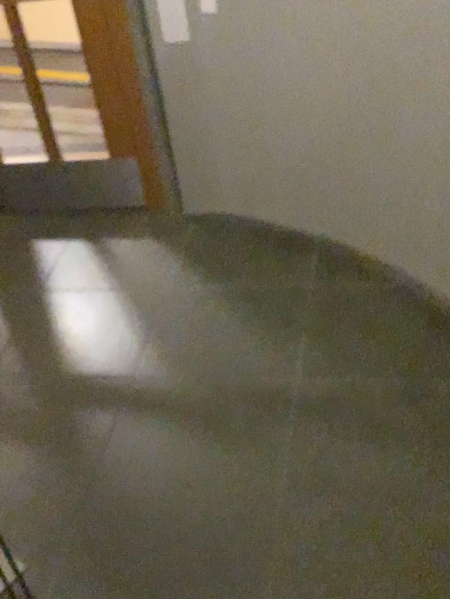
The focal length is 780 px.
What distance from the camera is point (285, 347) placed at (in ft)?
11.2

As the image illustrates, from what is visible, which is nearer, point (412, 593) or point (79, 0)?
point (412, 593)

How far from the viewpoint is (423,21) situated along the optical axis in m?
2.92

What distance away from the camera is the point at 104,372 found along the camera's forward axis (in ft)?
11.3

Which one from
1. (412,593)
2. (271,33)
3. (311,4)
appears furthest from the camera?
(271,33)

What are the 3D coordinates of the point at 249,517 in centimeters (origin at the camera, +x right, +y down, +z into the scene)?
(9, 77, 270)

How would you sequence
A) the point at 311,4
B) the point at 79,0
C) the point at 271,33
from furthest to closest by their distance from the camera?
the point at 79,0
the point at 271,33
the point at 311,4

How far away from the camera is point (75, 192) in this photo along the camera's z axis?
15.3ft

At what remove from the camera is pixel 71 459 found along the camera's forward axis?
303 cm

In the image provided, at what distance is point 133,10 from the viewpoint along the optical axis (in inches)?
151

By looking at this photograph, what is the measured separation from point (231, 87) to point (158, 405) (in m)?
1.64

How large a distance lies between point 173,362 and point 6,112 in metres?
1.95

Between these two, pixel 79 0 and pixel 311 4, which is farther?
pixel 79 0

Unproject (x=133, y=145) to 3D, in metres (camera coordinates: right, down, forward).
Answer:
(-0.50, -0.85, 4.37)

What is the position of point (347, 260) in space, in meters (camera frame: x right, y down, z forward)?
(0.60, -0.19, 3.87)

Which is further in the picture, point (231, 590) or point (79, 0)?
point (79, 0)

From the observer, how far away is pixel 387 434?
115 inches

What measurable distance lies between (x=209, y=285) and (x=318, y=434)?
117 cm

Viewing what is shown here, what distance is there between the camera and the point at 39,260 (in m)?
4.30

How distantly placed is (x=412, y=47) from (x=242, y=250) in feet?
4.66

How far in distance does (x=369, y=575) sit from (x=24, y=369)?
72.6 inches

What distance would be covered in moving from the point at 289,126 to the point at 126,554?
7.03ft

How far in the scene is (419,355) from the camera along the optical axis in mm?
3253
